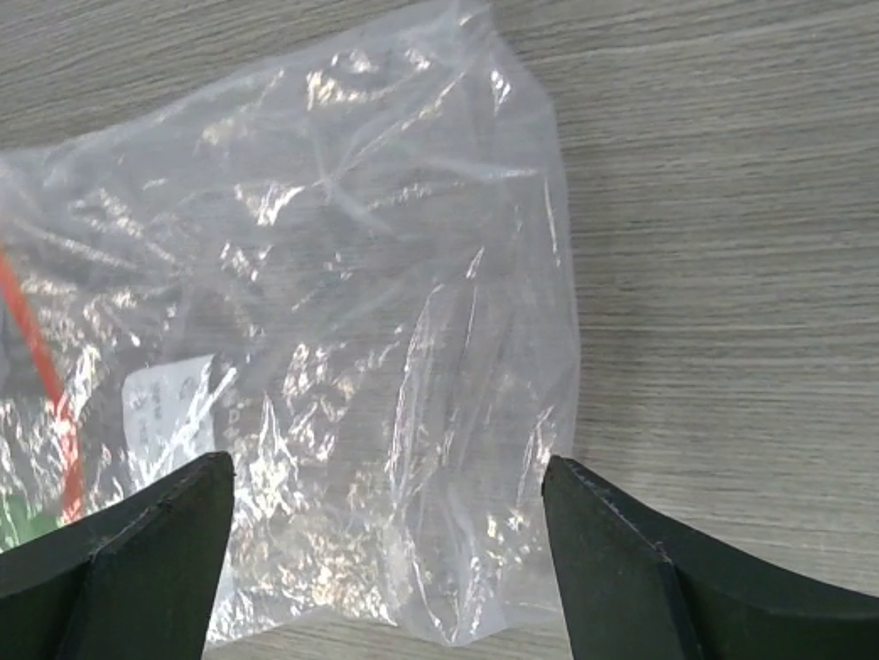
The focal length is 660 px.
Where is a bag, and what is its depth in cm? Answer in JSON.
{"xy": [296, 363], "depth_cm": 28.0}
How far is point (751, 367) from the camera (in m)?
0.22
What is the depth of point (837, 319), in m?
0.21
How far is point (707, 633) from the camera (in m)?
0.07
